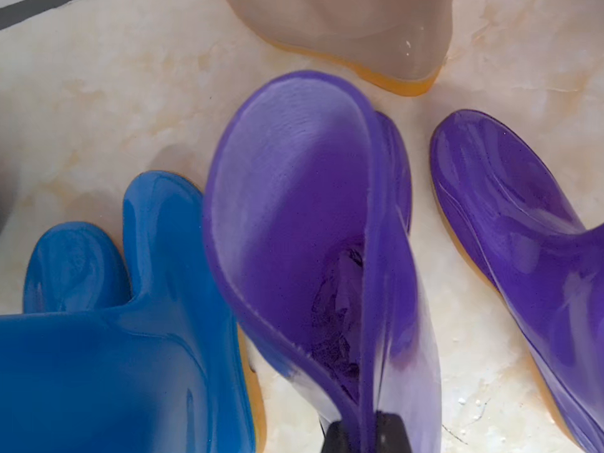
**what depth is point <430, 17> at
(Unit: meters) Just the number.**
0.273

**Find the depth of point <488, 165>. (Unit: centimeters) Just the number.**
29.8

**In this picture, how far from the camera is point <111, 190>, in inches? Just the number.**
16.5

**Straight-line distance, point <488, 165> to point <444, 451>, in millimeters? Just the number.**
209

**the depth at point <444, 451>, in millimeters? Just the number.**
318

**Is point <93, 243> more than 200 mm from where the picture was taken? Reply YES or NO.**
YES

